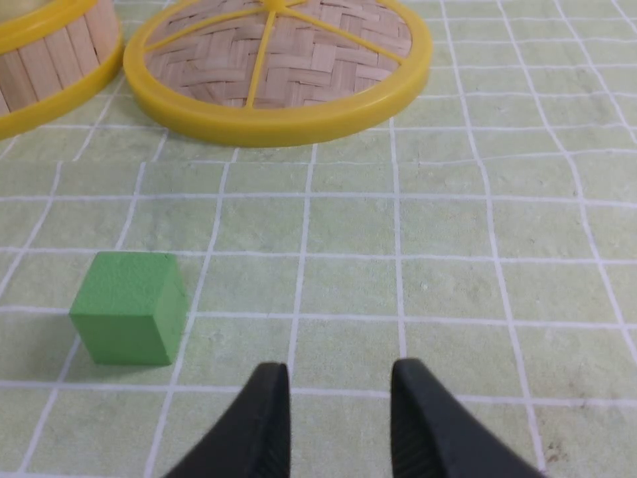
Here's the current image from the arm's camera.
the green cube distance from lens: 23.7 centimeters
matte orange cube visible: no
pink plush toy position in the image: no pink plush toy in view
